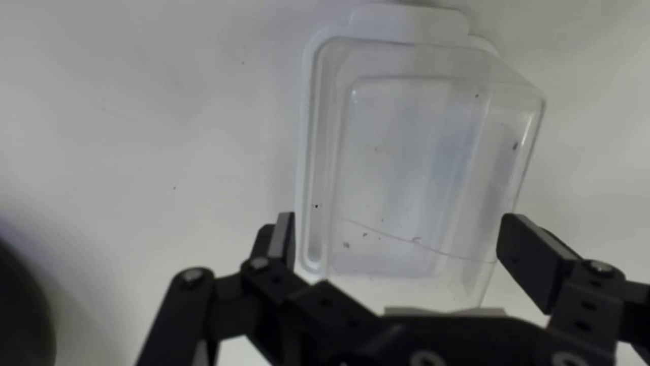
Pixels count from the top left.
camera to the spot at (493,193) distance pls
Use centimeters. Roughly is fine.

24

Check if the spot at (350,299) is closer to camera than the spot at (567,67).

Yes

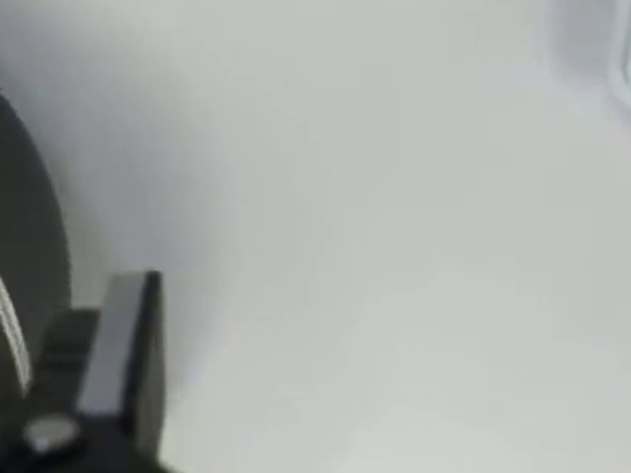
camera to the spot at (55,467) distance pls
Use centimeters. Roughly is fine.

11

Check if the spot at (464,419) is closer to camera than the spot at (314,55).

No

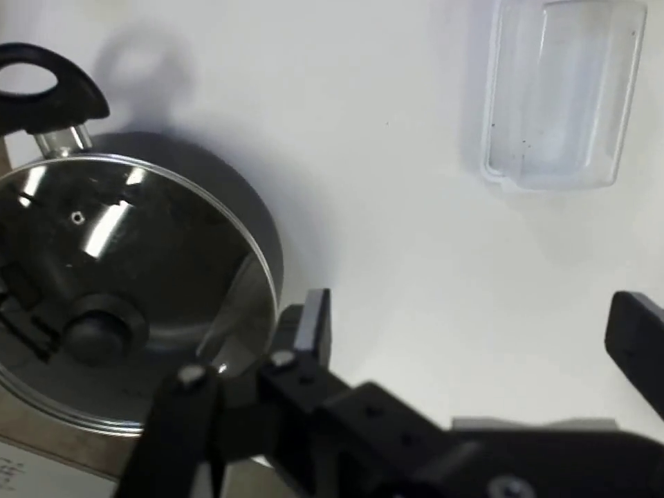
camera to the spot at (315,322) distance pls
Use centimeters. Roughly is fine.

13

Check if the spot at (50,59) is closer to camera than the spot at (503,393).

Yes

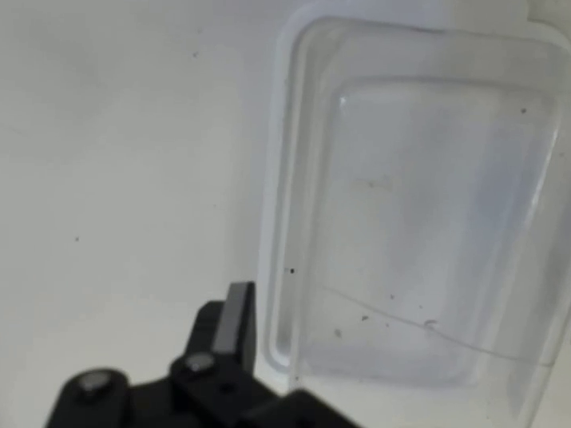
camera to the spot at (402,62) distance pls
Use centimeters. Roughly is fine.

22

